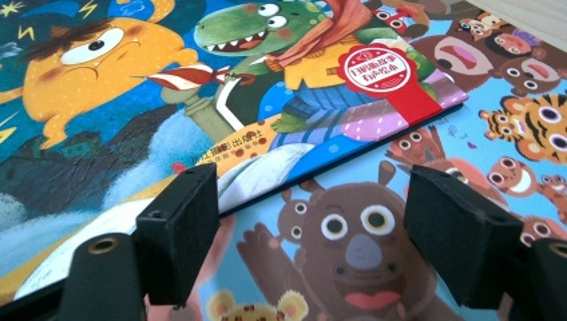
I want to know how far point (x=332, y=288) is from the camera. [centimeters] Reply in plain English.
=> The camera sees point (x=332, y=288) at a depth of 9.4 centimeters.
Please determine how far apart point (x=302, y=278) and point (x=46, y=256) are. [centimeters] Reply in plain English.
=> The distance of point (x=302, y=278) from point (x=46, y=256) is about 7.8 centimeters.
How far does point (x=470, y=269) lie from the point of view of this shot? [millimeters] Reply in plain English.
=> Point (x=470, y=269) has a depth from the camera of 64 millimeters.
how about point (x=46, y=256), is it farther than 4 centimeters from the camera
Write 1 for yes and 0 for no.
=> 1
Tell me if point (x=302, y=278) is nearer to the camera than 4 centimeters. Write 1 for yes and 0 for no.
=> 0
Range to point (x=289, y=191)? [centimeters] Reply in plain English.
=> Measured from the camera, point (x=289, y=191) is 11.2 centimeters away.
